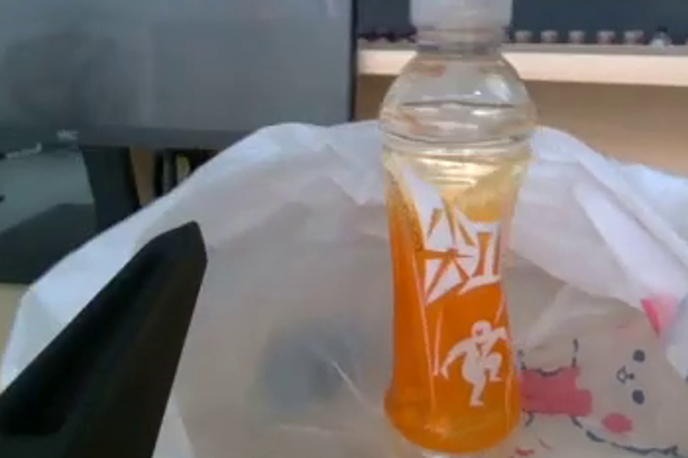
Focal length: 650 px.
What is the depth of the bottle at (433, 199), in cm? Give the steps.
Real span ≈ 5.7 cm
Endpoints: (386, 199), (516, 199)
Span in the image = 516 − 386 = 130 px
Distance = focal length × real span ÷ span in the image = 650 × 5.7 ÷ 130 = 28.5 cm
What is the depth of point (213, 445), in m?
0.313
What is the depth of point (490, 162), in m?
0.269
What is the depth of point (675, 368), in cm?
35.0
